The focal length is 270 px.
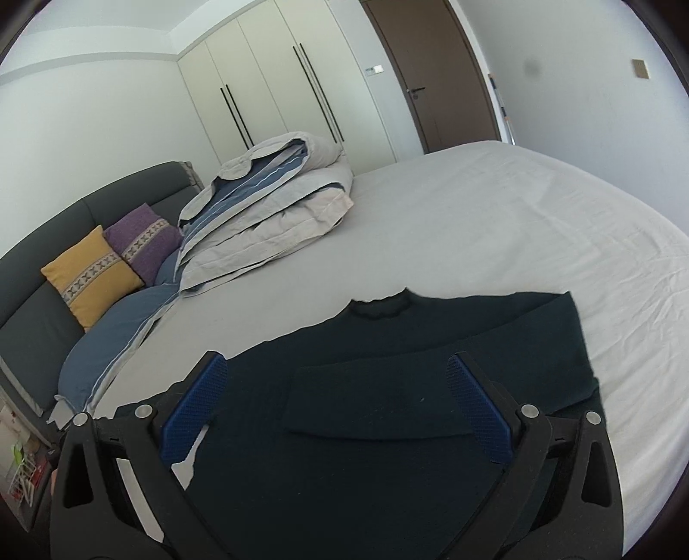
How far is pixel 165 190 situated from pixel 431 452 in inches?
74.86

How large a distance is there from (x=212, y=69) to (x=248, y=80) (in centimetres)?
45.1

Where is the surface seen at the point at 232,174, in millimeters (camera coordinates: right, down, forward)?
(-367, -377, 848)

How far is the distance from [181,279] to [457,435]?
931mm

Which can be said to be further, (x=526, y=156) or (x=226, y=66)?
(x=226, y=66)

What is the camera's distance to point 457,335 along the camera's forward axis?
304 mm

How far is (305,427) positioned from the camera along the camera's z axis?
273 mm

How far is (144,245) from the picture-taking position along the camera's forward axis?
1.07m

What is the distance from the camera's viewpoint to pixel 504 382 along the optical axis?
221 mm

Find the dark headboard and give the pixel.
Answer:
(51,224)

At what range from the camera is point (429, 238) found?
0.54 m

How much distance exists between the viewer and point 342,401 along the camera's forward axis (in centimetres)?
29.0

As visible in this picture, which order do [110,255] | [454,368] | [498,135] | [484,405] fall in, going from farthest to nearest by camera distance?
1. [498,135]
2. [110,255]
3. [454,368]
4. [484,405]

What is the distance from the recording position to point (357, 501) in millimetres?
181

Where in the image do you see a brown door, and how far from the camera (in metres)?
(435, 73), 1.864 metres

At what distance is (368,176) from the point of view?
4.018 feet

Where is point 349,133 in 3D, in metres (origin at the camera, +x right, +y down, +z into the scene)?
(0.127, -1.200, 1.939)

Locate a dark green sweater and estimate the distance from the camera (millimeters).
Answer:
[387, 387], 284 millimeters

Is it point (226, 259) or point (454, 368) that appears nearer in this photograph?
point (454, 368)

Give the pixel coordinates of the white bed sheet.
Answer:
(495, 224)

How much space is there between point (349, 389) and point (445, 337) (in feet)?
0.45
